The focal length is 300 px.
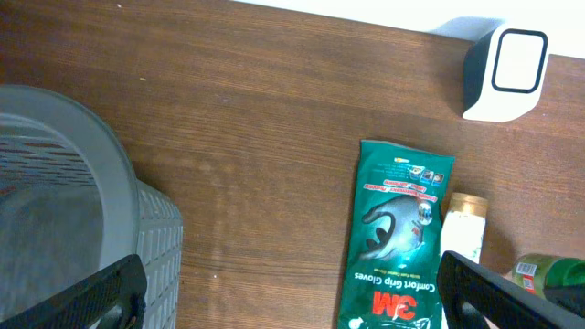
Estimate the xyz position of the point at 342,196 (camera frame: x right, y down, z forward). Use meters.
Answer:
(0.073, 0.048, 0.446)

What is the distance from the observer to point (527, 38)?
0.41 metres

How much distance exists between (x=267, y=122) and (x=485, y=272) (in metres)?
0.40

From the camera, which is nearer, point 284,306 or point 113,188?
point 113,188

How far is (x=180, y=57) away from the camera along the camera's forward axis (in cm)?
45.9

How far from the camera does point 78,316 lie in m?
0.07

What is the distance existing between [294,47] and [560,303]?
1.588ft

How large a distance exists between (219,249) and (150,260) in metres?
0.19

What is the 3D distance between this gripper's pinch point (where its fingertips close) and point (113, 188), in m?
0.11

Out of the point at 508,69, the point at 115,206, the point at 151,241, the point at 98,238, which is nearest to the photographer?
the point at 115,206

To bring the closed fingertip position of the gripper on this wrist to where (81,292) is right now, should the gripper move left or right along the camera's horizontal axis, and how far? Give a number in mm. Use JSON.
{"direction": "left", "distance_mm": 48}

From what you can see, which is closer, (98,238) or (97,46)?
(98,238)

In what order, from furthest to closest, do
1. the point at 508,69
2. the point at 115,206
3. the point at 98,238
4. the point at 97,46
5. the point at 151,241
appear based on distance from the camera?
the point at 97,46, the point at 508,69, the point at 98,238, the point at 151,241, the point at 115,206

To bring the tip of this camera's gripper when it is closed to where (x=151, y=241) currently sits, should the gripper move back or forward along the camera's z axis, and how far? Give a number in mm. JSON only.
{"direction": "forward", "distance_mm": 141}

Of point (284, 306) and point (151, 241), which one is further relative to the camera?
point (284, 306)

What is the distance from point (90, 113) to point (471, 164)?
1.648 feet

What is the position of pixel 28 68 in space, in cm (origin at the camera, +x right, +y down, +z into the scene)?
(-39.3, -14.4, 43.6)

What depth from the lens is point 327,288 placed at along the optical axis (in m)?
0.42

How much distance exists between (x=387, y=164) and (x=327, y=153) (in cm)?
8.9

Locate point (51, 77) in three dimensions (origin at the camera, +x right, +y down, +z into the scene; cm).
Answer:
(-36.0, -13.1, 43.7)

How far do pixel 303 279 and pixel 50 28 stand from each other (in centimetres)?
53.6

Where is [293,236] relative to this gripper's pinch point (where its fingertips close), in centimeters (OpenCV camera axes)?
(0.2, 6.9, 33.5)

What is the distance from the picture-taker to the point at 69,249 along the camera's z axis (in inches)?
15.28

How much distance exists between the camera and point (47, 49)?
0.44 meters

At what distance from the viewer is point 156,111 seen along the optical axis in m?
0.44

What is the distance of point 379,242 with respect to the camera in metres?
0.42

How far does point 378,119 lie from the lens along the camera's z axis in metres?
0.47
